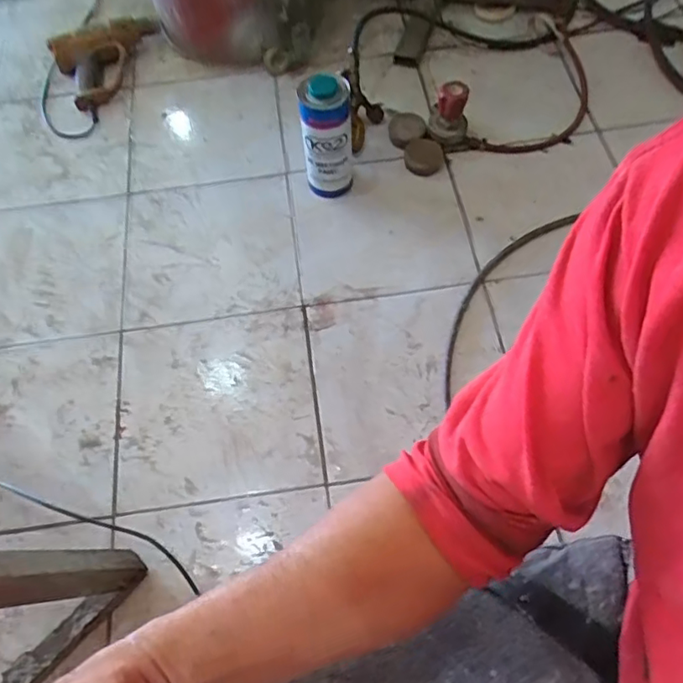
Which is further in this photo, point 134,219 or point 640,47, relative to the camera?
point 640,47

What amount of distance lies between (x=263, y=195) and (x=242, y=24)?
43.2 centimetres

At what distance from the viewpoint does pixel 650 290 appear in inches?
10.06

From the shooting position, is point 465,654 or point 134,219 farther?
point 134,219

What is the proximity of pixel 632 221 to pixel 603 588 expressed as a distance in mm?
322

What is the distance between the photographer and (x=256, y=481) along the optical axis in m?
0.84

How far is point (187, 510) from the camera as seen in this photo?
820 mm

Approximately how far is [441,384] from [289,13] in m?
0.95

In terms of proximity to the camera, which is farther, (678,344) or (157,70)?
(157,70)

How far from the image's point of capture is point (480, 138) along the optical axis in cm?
115.3

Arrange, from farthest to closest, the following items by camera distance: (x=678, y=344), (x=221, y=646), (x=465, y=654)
(x=465, y=654), (x=221, y=646), (x=678, y=344)

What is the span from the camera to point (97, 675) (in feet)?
0.95

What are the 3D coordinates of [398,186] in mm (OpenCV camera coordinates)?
(106, -286, 1089)

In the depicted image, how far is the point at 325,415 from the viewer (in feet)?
2.88

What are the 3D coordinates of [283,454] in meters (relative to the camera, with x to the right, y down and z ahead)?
(-0.085, 0.165, 0.861)

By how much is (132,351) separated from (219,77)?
64.7 cm

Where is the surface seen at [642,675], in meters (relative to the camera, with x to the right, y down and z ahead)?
(0.183, 0.203, 0.359)

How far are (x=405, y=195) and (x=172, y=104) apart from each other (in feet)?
1.83

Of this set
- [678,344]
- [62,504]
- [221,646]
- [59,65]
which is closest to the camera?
[678,344]

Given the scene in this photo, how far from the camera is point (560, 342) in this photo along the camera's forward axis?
1.019 feet

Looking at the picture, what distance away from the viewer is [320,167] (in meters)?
1.04

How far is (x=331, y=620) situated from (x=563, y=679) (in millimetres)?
201

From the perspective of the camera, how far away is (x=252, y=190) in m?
1.09
